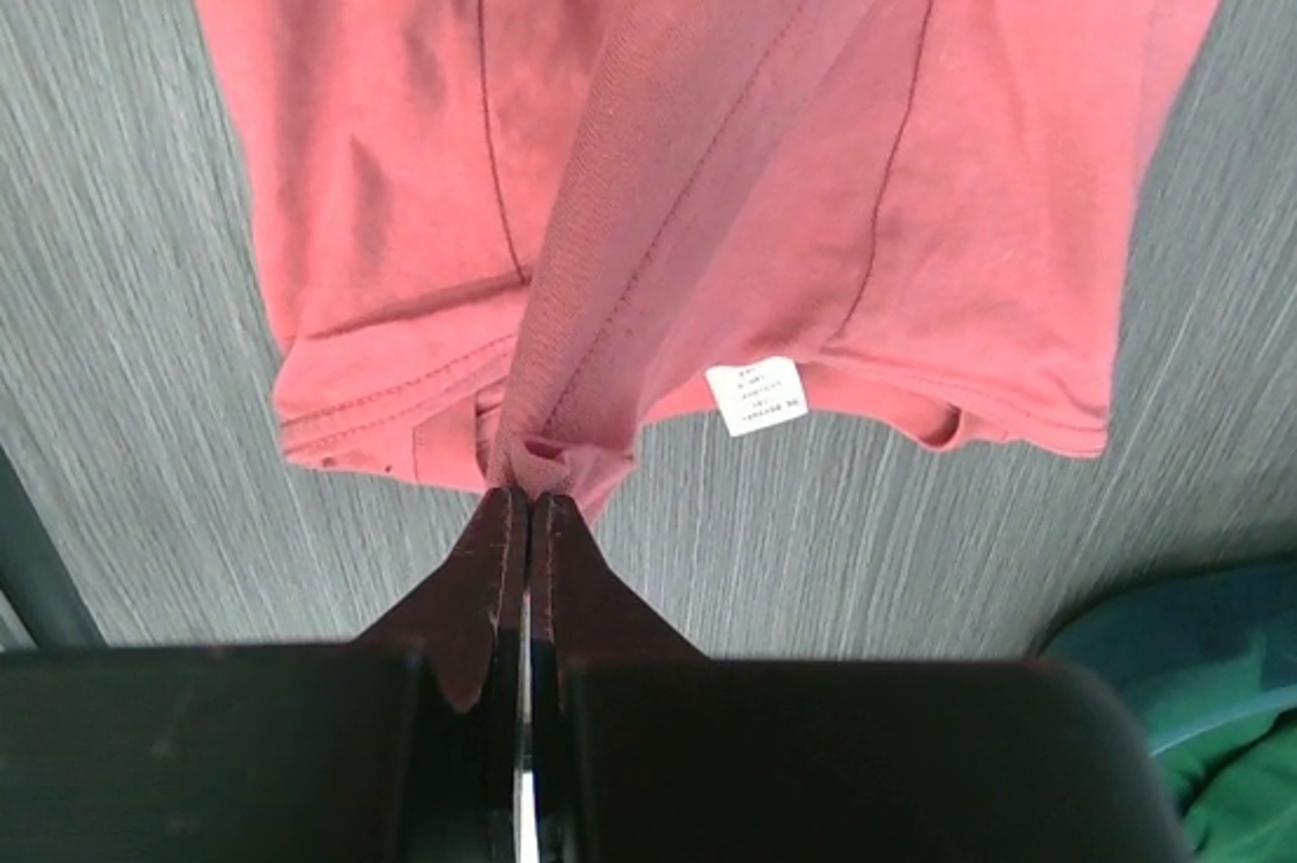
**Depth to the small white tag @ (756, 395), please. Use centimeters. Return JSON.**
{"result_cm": 27.7}

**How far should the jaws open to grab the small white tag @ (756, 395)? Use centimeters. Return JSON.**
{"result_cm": 2.5}

